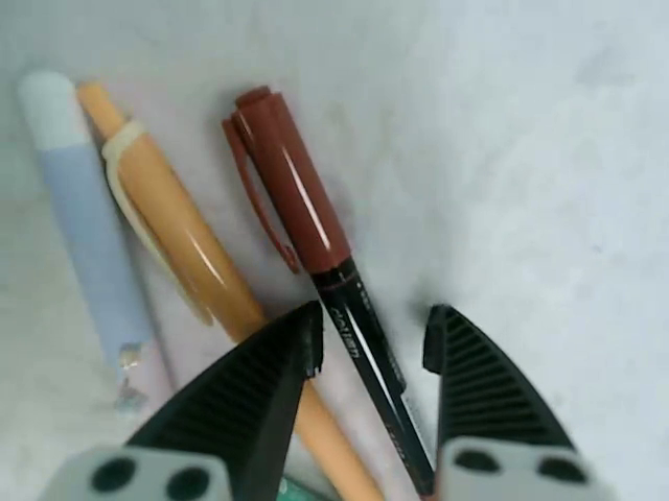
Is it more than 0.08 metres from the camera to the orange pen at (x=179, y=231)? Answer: yep
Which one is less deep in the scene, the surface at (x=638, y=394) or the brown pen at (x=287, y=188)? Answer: the brown pen at (x=287, y=188)
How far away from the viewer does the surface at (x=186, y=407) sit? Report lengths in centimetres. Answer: roughly 9.2 centimetres
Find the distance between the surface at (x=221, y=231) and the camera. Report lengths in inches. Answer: roughly 5.4 inches
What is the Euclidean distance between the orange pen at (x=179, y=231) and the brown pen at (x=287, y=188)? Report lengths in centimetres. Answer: roughly 3.3 centimetres
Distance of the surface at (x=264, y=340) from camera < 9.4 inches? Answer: yep
